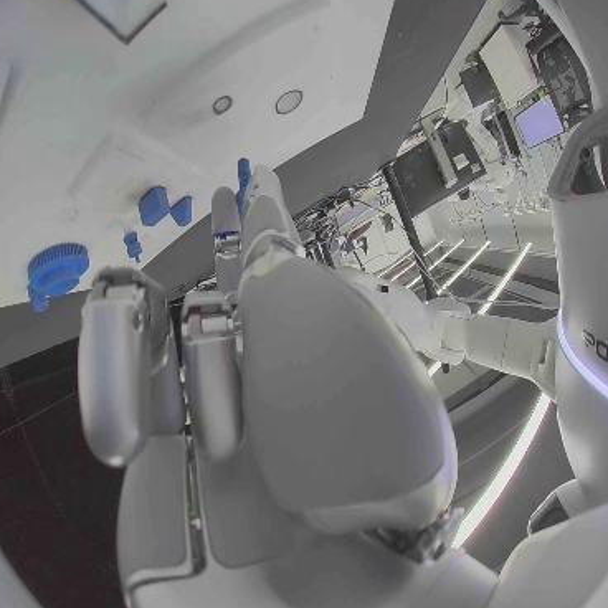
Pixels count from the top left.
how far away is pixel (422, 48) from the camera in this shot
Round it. 5 in or so.
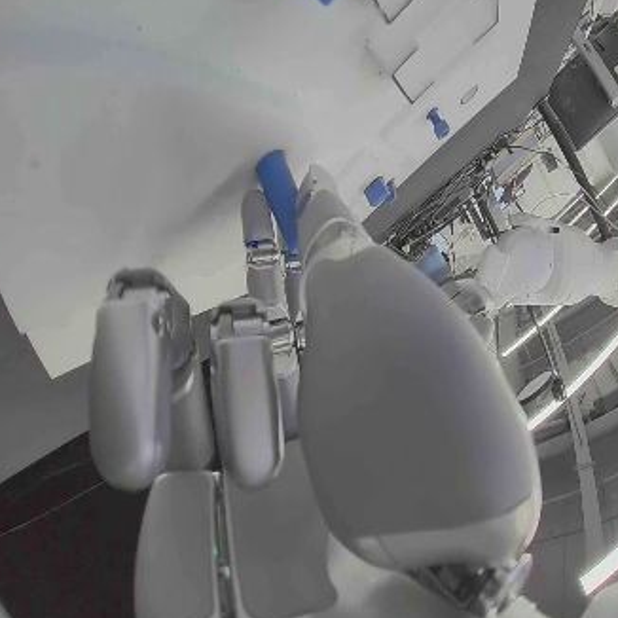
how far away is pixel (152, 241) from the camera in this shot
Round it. 5 in or so.
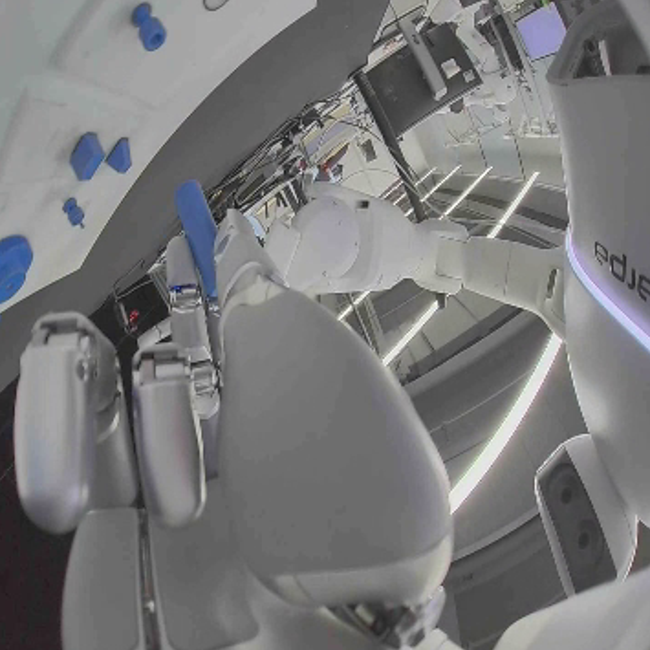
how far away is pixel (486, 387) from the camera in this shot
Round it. 111 in or so.
